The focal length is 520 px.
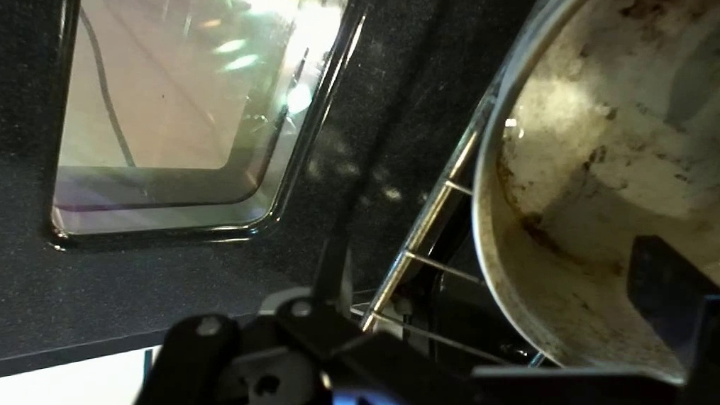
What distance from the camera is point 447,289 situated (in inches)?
22.09

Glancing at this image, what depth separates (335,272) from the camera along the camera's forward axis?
134mm

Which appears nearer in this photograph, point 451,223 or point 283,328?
point 283,328

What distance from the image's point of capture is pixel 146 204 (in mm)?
348

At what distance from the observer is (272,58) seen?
33.7 cm

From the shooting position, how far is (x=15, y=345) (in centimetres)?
32.0

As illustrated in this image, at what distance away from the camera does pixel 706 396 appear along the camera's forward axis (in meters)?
0.077

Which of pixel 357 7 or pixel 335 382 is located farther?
pixel 357 7

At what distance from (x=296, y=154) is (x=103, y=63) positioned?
4.77 inches

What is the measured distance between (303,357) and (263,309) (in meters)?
0.328

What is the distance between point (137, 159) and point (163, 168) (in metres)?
0.020

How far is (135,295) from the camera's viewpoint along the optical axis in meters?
0.345

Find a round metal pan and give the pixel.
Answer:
(646, 145)

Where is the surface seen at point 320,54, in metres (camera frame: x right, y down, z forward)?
(-0.024, -0.090, 0.319)

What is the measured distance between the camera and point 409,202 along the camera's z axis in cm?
44.2

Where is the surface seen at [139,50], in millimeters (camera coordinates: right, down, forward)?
(-121, -84, 293)

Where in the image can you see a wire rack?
(411, 247)

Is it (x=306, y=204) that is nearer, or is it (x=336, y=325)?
(x=336, y=325)

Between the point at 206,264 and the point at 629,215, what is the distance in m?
0.267
